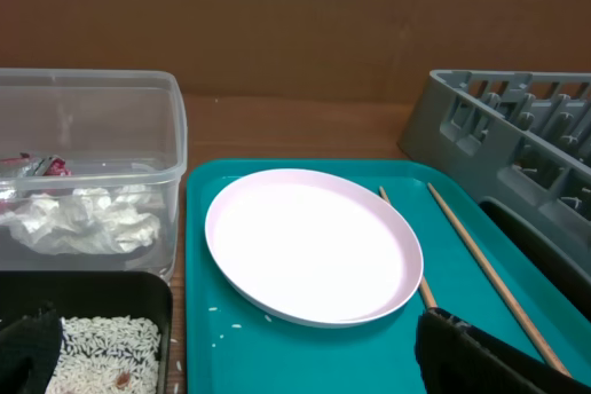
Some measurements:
the plate measured width	0.182 m
the plate camera depth	0.333 m
